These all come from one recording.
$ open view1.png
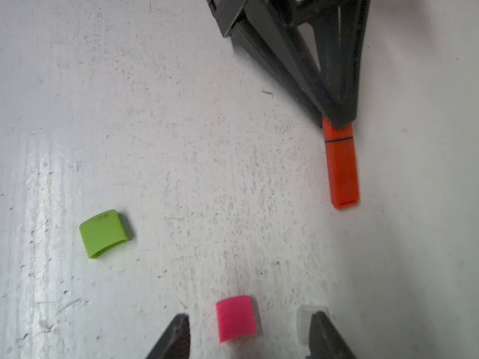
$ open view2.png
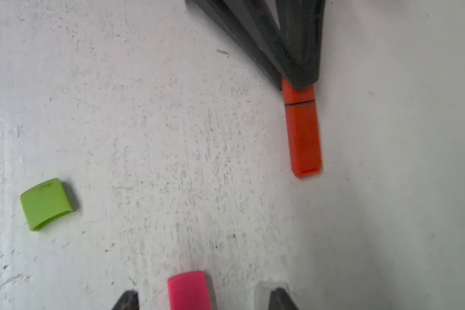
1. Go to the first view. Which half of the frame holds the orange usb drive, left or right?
Right.
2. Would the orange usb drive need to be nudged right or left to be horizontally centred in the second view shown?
Left.
